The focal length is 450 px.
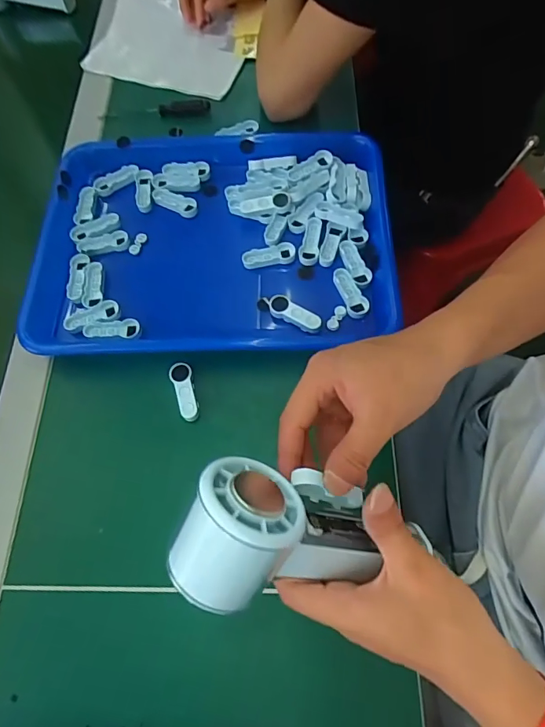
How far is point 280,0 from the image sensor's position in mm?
507

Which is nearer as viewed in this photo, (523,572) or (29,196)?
(523,572)

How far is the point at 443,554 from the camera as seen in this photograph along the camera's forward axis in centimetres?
40.4

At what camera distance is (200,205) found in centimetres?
46.1

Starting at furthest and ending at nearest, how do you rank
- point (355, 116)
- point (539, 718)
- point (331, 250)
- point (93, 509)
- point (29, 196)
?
point (29, 196) → point (355, 116) → point (331, 250) → point (93, 509) → point (539, 718)

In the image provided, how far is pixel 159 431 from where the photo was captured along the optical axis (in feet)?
1.24

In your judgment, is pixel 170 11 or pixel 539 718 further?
pixel 170 11

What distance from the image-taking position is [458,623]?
22.8cm

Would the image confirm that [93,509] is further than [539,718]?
Yes

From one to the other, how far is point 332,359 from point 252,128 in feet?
1.14

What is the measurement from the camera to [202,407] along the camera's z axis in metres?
0.38

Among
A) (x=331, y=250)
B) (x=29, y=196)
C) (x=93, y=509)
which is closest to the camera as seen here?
(x=93, y=509)

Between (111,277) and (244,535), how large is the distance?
0.30 meters

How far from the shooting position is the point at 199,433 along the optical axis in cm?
37.6

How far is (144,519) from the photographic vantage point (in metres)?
0.35

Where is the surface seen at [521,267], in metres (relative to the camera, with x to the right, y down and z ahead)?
(0.156, -0.060, 0.283)

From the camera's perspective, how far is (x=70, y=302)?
0.41 m

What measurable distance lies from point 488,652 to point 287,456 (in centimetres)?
13.8

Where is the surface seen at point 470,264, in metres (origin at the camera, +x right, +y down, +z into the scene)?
(0.372, -0.185, 0.846)

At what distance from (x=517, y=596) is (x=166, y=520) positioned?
27.8 centimetres

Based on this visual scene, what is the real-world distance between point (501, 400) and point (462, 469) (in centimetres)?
7.7

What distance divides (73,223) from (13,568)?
31.1 centimetres

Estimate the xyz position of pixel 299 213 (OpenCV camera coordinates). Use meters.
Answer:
(0.027, -0.146, 0.442)
